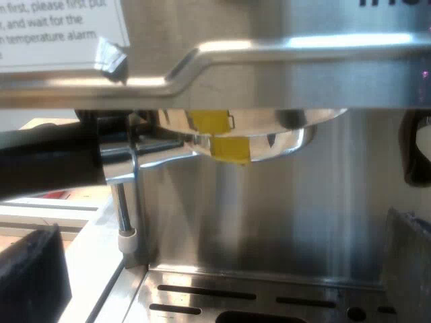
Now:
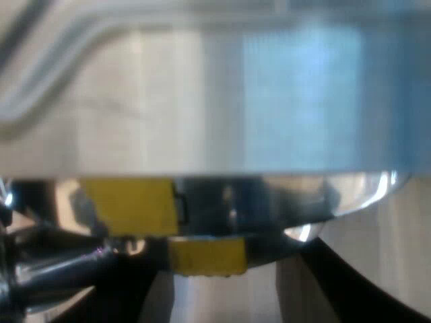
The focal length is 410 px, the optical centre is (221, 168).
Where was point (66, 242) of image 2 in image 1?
[157, 137]
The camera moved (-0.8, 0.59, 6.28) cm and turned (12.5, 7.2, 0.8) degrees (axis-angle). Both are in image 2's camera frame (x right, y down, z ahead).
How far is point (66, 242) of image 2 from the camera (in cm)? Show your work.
Same point in image 1: (157, 137)
Lens distortion: small
With the camera's turn undone = (157, 137) rotated by (-12.5, -7.2, -0.8) degrees = (102, 229)
Shift in x = 102 - 66 = 36 px
Pixels from centre = 102 - 221 = -119 px
Depth = (focal length * move right - pixels from centre * move ahead) / shift = (410 * (-0.8) - (-119) * 6.28) / 36 = (-328 - (-747.32)) / 36 = 419.32 / 36 = 11.6 cm
